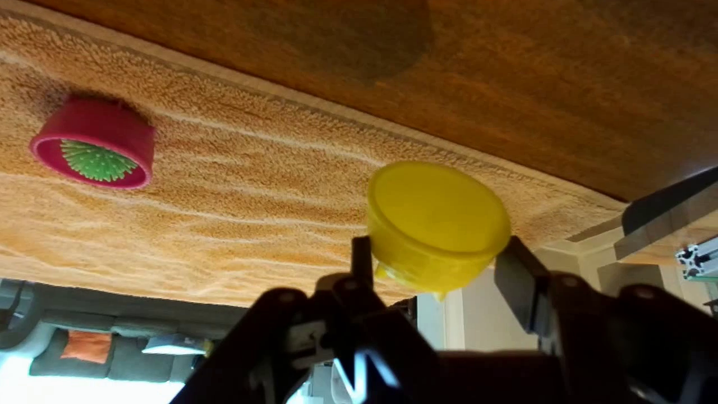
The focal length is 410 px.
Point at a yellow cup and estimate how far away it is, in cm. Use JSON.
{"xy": [440, 211], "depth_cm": 15.8}
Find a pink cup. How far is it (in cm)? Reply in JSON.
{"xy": [106, 120], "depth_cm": 23.0}
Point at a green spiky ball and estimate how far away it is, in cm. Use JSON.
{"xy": [98, 161], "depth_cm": 23.9}
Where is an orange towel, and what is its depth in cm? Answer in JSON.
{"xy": [252, 186], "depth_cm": 31.9}
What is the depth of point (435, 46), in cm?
19.4
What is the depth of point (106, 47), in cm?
19.9
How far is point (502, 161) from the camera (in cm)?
28.0
